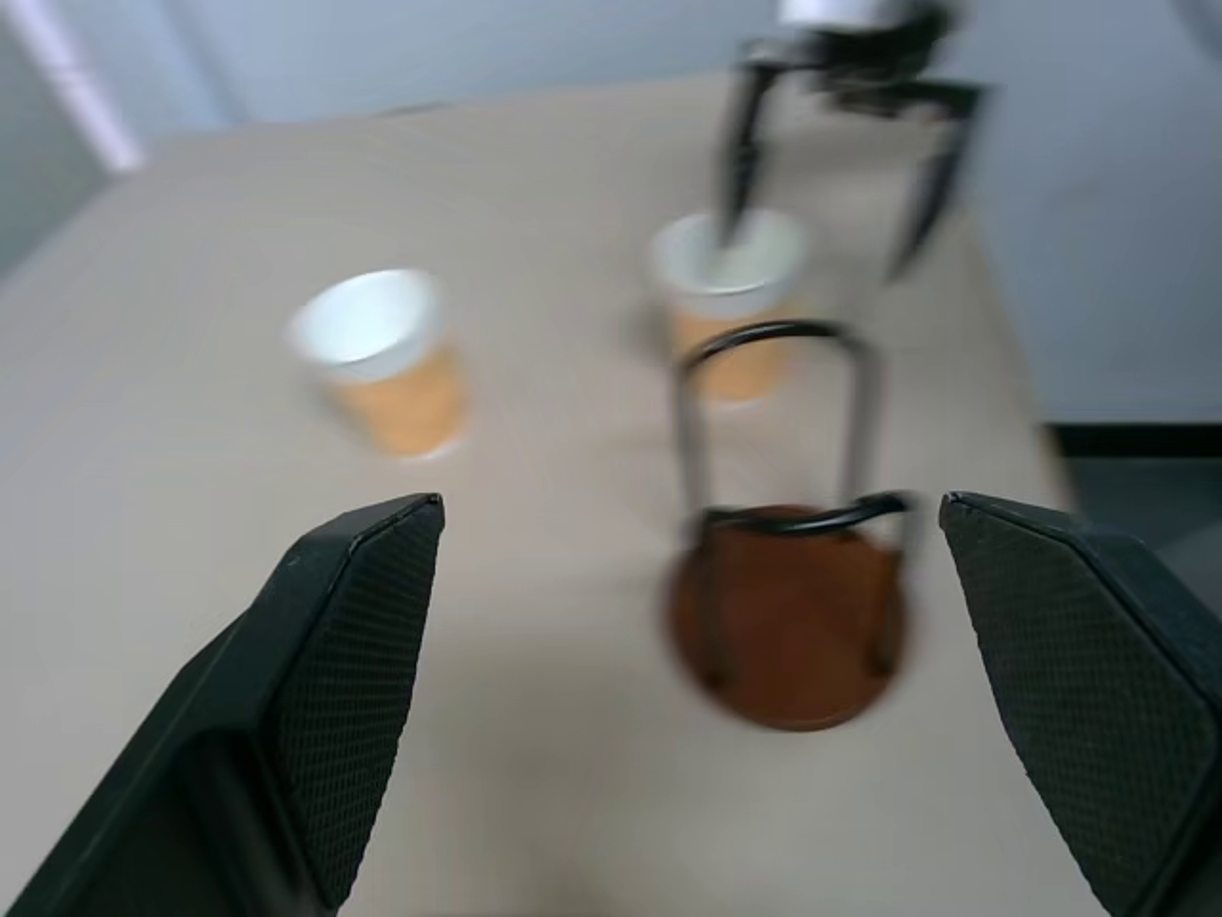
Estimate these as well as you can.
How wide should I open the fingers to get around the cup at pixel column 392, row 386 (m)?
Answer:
0.066 meters
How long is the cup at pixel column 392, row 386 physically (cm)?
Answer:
About 9.8 centimeters, I think.
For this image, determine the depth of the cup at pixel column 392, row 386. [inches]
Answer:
Approximately 14.7 inches.
